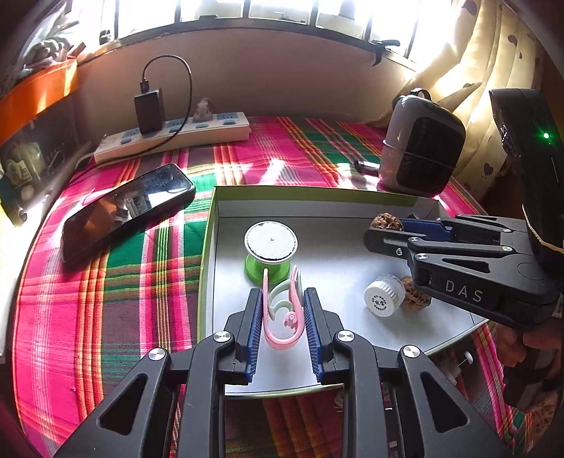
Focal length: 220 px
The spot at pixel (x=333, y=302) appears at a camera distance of 15 cm.
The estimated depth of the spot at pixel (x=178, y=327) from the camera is 13 cm.
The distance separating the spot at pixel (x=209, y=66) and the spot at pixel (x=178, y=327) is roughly 45 cm.
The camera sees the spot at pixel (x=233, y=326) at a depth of 9 cm.
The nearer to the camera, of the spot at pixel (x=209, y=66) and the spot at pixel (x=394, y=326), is the spot at pixel (x=394, y=326).
